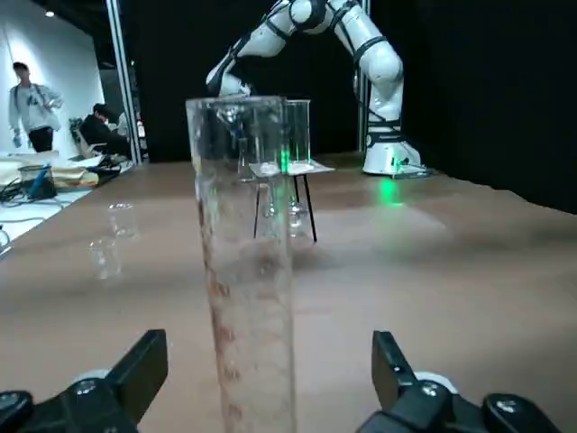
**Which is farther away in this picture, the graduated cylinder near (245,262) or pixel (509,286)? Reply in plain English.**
As for the graduated cylinder near (245,262) and pixel (509,286), the farther away is pixel (509,286).

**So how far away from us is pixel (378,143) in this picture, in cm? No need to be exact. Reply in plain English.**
The range from the camera to pixel (378,143) is 119 centimetres.

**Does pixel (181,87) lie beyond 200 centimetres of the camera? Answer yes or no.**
no

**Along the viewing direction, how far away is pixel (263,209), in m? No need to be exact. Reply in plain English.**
Looking through the camera, pixel (263,209) is about 0.11 metres away.

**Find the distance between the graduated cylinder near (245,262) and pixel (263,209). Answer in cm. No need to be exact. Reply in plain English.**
The straight-line distance between the graduated cylinder near (245,262) and pixel (263,209) is 2 centimetres.

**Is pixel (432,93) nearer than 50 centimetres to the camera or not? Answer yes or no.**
no

